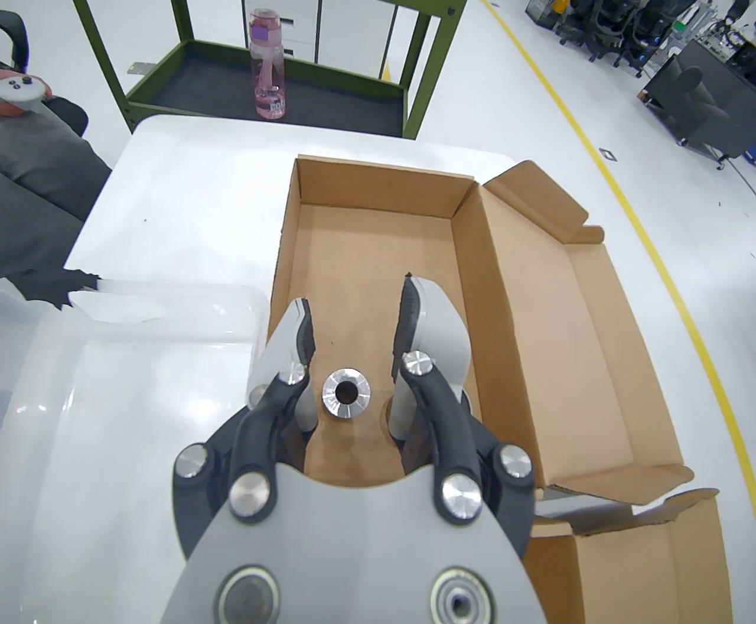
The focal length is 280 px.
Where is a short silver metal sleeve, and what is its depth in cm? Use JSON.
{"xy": [345, 394], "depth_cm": 23.3}
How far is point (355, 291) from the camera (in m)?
0.321
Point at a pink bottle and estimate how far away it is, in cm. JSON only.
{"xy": [270, 65], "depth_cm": 62.3}
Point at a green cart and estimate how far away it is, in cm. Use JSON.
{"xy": [176, 60], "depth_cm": 73.7}
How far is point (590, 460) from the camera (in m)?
0.241
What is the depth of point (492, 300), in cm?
28.6
